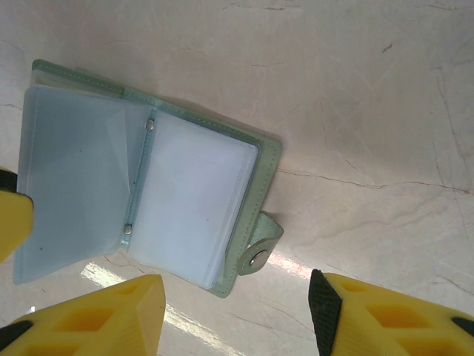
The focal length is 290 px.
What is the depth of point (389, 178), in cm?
14.3
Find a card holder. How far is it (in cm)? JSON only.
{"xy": [112, 152], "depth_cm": 15.5}
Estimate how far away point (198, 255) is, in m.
0.174
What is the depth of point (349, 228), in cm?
15.4
